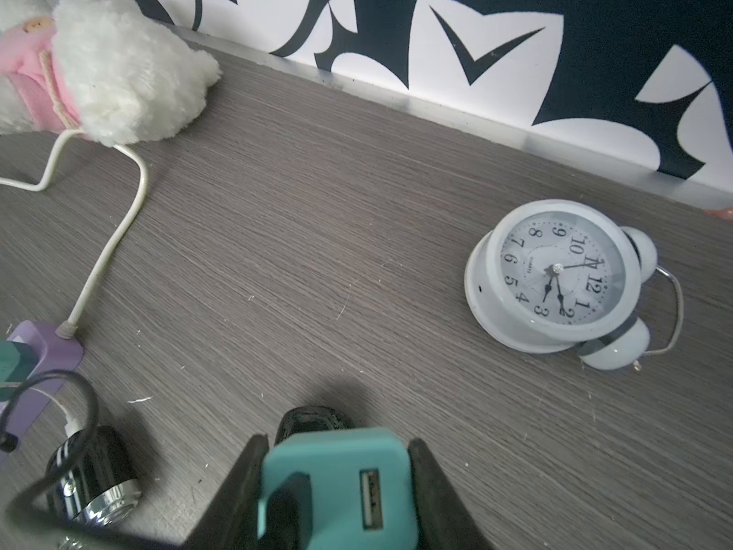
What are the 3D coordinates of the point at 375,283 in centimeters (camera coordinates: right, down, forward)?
(0.7, 0.7, 25.2)

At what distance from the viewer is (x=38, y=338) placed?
0.253 metres

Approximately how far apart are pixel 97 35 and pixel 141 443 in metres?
0.317

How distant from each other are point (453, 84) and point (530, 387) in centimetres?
25.6

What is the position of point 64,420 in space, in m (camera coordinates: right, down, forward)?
(-0.269, 0.120, 0.260)

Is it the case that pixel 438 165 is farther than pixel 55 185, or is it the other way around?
pixel 55 185

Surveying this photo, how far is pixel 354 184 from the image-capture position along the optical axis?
28.7 cm

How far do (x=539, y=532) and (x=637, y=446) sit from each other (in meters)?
0.077

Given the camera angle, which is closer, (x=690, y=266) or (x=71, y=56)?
(x=690, y=266)

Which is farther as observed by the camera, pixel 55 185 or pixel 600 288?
pixel 55 185

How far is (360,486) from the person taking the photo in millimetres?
77

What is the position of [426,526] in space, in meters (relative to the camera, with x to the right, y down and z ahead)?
(0.014, 0.054, 0.071)

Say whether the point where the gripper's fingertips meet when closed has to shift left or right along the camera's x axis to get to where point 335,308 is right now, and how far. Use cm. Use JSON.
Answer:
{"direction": "left", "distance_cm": 2.2}

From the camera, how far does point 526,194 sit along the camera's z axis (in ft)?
0.844

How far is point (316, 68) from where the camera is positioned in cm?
35.8

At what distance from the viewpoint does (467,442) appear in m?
0.206

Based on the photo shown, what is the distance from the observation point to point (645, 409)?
197mm

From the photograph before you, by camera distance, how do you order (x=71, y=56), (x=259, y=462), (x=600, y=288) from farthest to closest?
(x=71, y=56)
(x=600, y=288)
(x=259, y=462)

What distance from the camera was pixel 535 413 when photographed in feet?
0.673

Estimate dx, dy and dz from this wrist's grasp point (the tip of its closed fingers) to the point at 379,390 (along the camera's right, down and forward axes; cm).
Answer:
(1.2, 2.7, 13.0)

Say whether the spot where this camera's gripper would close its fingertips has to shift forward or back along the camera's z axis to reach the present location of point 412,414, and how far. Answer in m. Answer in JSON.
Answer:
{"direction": "forward", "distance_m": 0.122}

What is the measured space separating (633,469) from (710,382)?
6.9cm

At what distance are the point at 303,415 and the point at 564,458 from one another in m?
0.165

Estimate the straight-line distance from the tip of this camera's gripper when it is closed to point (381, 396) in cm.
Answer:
13.3

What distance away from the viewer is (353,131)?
0.308m

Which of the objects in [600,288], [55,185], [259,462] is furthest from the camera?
[55,185]

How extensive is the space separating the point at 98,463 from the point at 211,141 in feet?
0.960
